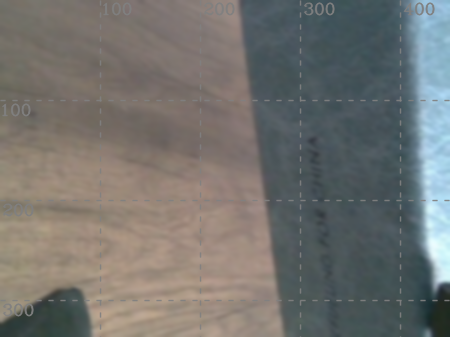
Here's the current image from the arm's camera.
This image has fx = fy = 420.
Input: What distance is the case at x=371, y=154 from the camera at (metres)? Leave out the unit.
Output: 0.093
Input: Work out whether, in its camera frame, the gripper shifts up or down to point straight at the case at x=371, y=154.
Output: up
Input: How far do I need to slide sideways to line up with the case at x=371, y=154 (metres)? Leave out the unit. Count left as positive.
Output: -0.024
